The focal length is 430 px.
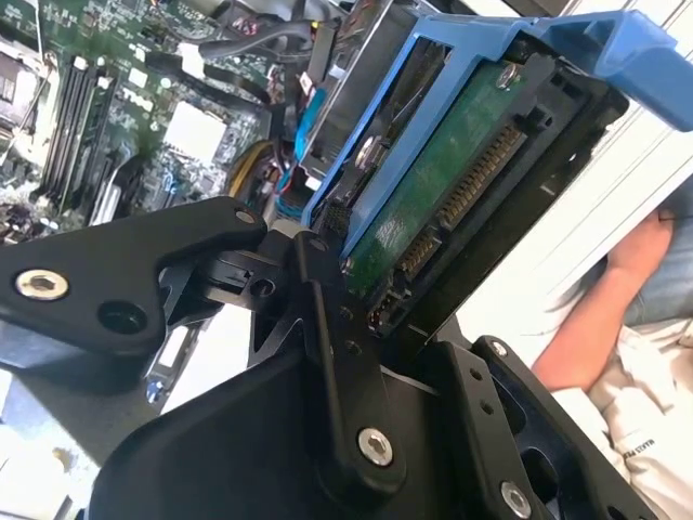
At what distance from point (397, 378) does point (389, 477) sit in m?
0.03

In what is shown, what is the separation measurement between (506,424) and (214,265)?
72 millimetres

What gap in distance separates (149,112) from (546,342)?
685 millimetres

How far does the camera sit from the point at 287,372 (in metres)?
0.08

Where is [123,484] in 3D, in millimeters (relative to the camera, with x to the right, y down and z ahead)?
(-26, 27, 50)

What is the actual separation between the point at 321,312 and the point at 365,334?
1.0 centimetres

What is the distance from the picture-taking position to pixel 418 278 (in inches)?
4.05

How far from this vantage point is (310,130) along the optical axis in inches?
11.56

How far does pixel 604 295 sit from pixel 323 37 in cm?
68.1

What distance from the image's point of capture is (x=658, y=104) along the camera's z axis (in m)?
0.07

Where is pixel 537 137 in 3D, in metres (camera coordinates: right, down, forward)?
(0.038, -0.024, 0.085)

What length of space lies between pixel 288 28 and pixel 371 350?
0.16 m

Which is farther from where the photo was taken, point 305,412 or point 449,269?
point 449,269

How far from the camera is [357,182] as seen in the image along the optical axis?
0.15 m

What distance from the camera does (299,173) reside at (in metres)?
0.32

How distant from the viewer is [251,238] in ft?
0.35

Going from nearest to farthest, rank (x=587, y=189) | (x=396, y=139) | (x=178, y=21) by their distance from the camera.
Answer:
1. (x=396, y=139)
2. (x=178, y=21)
3. (x=587, y=189)

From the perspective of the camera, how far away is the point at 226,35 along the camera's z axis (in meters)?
0.34

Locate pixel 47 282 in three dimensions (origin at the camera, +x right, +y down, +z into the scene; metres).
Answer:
(-0.045, 0.003, 0.064)

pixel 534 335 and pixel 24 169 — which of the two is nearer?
pixel 24 169

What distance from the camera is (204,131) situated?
38.3 centimetres

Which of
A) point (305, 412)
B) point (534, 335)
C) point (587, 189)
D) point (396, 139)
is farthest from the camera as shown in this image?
point (534, 335)

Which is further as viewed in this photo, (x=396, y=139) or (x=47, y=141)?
(x=47, y=141)
